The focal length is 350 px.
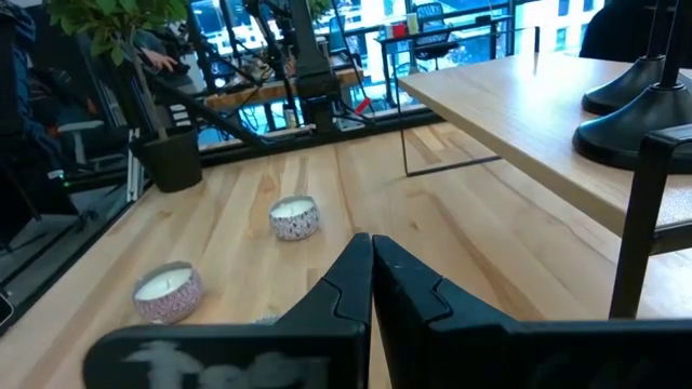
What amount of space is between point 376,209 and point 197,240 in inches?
9.62

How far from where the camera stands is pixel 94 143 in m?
2.405

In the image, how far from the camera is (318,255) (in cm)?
39.7

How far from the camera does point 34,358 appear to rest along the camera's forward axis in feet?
1.061

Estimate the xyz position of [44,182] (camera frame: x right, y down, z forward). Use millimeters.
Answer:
(-635, -23, 739)

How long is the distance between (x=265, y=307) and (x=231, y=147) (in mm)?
514

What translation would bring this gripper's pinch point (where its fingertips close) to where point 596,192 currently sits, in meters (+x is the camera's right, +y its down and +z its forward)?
(0.097, -0.019, 0.040)

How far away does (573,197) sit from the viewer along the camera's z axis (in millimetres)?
162

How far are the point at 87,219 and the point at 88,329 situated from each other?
294.5cm

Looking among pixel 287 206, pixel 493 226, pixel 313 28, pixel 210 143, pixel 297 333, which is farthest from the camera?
pixel 210 143

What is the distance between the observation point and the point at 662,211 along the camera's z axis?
0.428 ft

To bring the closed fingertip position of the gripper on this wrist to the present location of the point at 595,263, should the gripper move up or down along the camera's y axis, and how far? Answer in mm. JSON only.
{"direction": "down", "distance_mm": 45}

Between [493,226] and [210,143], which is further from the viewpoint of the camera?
[210,143]

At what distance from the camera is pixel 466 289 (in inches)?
12.34

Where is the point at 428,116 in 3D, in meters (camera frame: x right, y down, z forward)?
(0.178, -0.162, 0.745)

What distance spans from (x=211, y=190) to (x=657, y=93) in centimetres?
59.7

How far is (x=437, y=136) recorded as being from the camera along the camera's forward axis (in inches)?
26.23

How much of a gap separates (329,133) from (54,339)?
0.541 metres

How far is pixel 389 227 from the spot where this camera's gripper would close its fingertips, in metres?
0.316

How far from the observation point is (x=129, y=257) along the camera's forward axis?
45.8 centimetres

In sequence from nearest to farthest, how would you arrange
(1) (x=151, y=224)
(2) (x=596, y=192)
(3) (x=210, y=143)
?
(2) (x=596, y=192), (1) (x=151, y=224), (3) (x=210, y=143)

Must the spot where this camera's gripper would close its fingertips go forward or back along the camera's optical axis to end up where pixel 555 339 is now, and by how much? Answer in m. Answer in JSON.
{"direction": "back", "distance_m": 0.074}

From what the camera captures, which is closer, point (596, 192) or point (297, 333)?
point (297, 333)

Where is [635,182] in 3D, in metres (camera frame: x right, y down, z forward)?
(0.099, -0.004, 0.118)

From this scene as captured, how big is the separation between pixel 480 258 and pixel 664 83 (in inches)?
8.52

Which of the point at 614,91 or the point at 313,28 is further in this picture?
the point at 313,28

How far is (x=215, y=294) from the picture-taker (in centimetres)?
36.4
